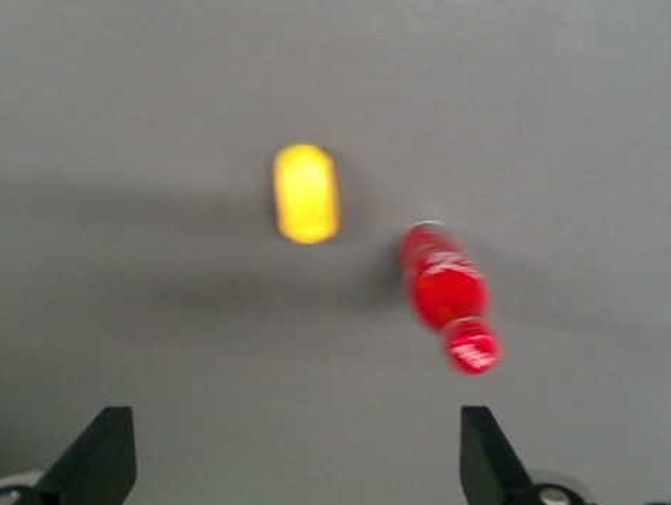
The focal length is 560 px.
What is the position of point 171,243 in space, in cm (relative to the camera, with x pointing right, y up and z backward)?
(-14.2, 0.8, -47.9)

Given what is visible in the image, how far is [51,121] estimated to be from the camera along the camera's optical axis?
442mm

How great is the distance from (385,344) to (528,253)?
0.494 ft

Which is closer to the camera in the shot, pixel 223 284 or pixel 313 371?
pixel 223 284

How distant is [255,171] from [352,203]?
8.6cm

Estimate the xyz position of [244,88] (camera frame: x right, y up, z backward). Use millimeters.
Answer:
(-73, 131, -436)

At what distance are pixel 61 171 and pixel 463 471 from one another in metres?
0.429

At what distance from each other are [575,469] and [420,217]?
0.314m

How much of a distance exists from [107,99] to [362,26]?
21.3 centimetres

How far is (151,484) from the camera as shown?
22.23 inches

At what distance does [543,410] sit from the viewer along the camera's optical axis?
54.4cm

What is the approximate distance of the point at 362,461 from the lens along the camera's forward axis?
55.9 cm

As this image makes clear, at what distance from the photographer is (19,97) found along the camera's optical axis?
1.427 ft

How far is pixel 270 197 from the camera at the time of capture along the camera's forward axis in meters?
0.466

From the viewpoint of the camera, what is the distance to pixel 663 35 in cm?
43.0

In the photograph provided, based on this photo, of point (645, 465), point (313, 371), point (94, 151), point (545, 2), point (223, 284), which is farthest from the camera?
point (645, 465)

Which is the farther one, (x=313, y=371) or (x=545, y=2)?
(x=313, y=371)

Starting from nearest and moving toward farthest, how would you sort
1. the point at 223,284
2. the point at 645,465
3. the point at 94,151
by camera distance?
1. the point at 94,151
2. the point at 223,284
3. the point at 645,465

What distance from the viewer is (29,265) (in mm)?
483

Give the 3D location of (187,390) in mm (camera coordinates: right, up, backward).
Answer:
(-140, -130, -528)

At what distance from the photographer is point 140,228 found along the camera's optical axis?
0.473 m

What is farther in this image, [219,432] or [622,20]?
[219,432]

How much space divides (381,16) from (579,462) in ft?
1.536
